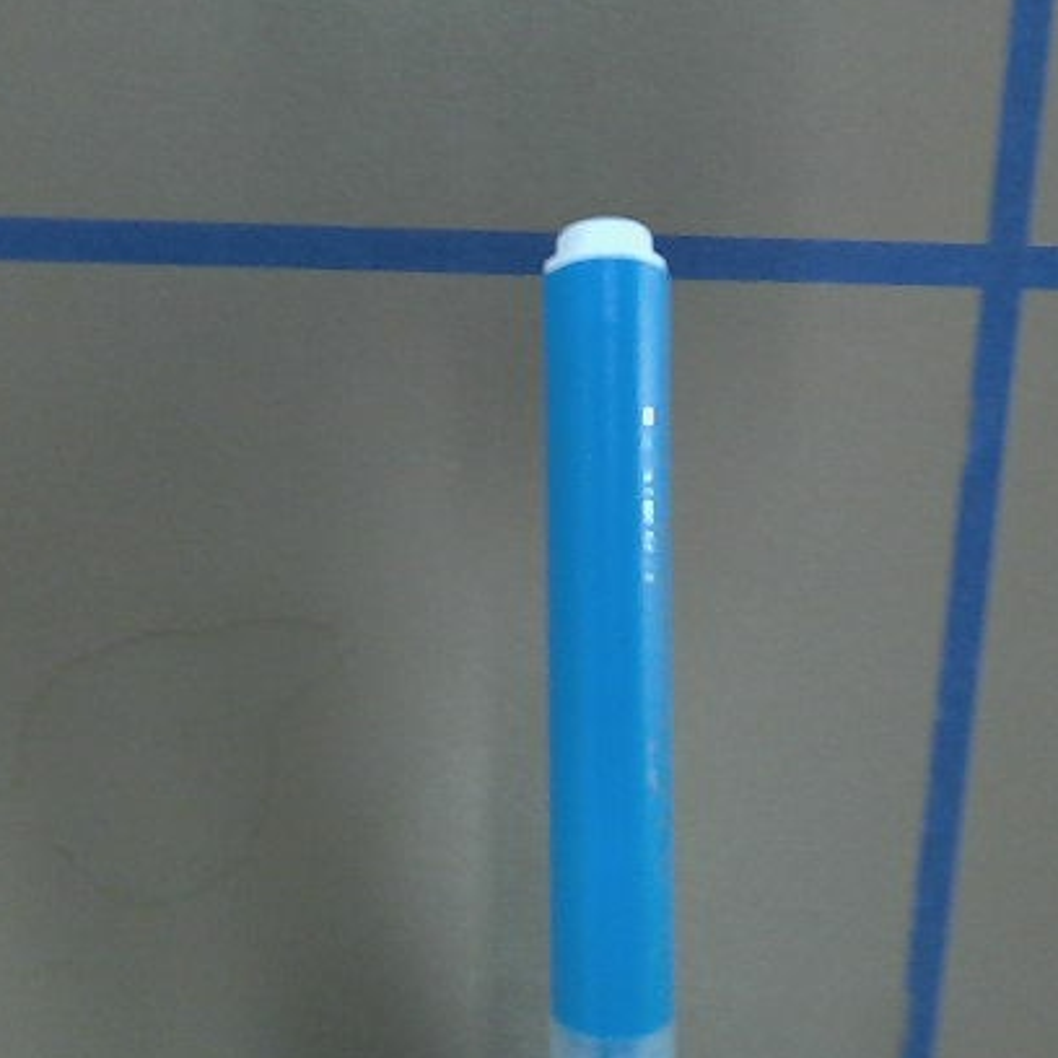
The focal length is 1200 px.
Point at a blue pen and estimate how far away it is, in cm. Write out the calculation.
Location: (602, 278)
Edge pixels: (552, 706), (671, 704)
Size in pixels = √((671 - 552)² + (706 - 704)²) = 119 px
Real size ≈ 1.4 cm
Distance = focal length × real size / size in pixels = 1200 × 1.4 / 119 = 14.1 cm
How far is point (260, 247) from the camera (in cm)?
27.1
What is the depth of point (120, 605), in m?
0.290
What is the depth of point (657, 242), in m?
0.285
